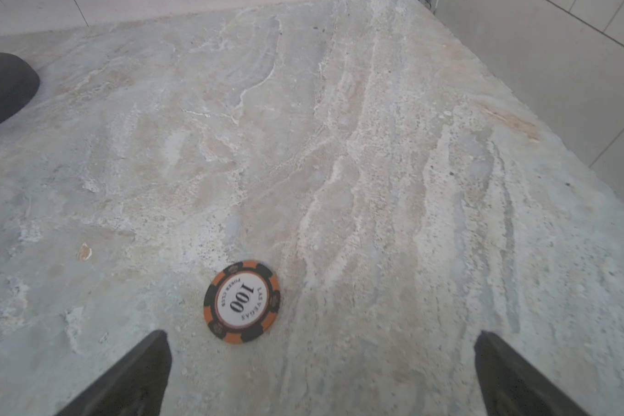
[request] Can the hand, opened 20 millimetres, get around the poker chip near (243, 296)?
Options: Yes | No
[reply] No
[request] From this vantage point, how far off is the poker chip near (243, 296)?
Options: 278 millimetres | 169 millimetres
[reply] 169 millimetres
